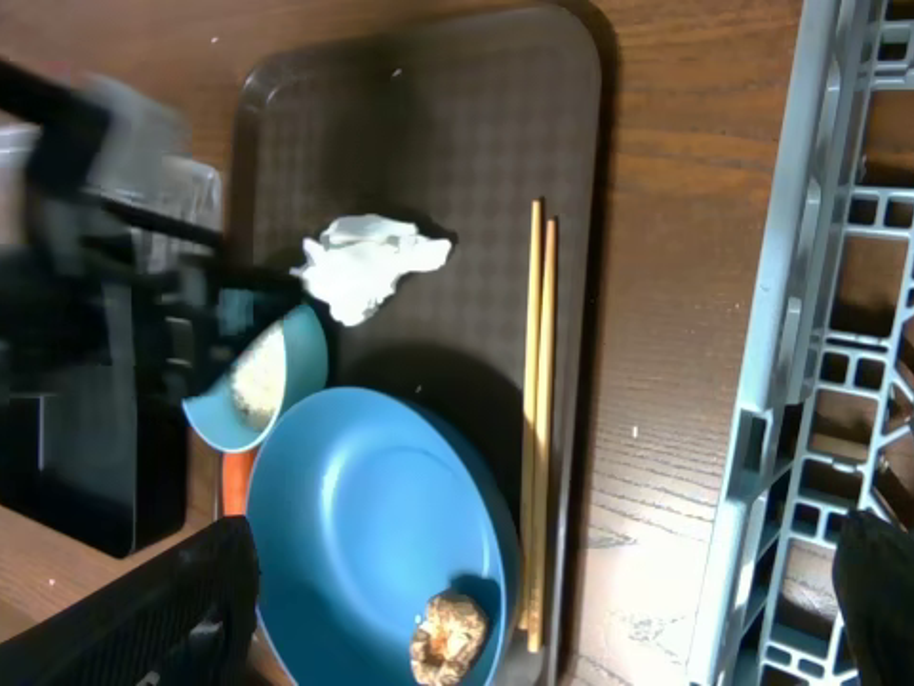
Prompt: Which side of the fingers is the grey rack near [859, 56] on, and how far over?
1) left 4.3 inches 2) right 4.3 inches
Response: 2

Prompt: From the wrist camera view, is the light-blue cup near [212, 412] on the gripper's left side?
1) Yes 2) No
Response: 1

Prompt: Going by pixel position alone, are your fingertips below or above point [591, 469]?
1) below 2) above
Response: 1

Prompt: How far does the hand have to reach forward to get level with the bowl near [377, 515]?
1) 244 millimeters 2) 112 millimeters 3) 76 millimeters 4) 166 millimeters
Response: 1

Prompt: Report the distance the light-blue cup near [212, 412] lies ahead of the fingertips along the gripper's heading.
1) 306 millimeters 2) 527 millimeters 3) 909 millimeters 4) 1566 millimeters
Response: 1

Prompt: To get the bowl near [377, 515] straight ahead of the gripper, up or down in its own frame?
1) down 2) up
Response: 1

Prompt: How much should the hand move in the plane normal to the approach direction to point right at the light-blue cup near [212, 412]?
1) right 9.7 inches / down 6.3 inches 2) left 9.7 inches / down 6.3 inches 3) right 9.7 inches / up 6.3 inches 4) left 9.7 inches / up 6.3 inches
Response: 2

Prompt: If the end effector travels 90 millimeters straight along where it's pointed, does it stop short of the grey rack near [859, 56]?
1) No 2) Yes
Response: 2

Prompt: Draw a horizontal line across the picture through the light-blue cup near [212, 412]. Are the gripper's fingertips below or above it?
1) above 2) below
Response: 2

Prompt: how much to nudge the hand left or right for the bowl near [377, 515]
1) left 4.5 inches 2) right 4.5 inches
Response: 1

